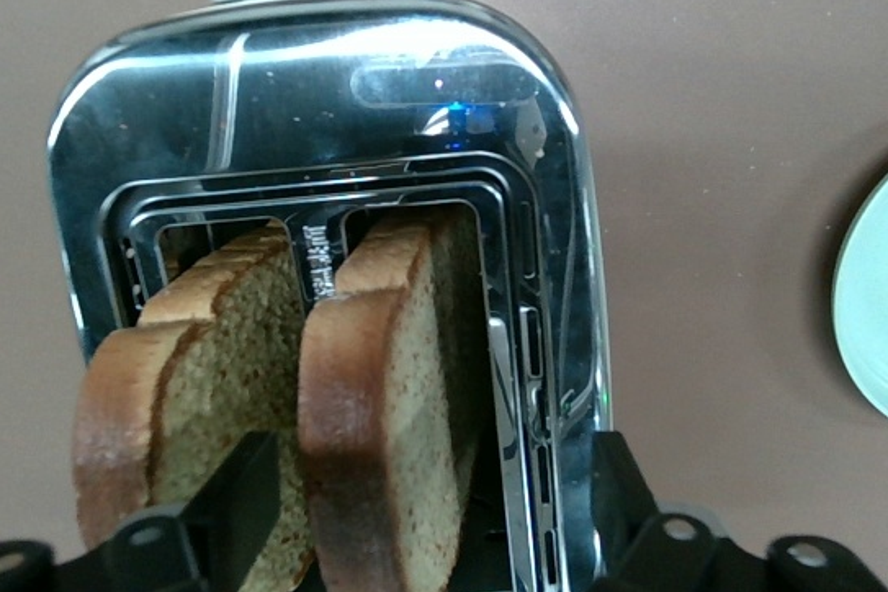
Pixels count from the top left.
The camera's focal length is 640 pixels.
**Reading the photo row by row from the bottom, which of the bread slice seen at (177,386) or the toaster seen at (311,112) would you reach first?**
The bread slice

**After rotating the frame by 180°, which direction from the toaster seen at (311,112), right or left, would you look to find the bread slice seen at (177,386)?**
Right

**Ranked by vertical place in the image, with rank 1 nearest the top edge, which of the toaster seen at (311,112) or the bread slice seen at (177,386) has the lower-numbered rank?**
The toaster

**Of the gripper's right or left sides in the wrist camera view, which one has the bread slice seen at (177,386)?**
Left

